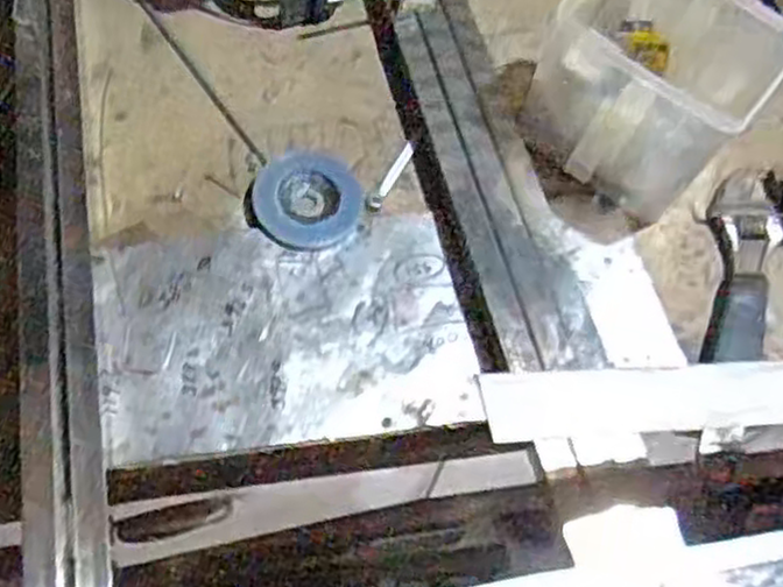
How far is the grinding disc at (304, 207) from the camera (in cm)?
75.4
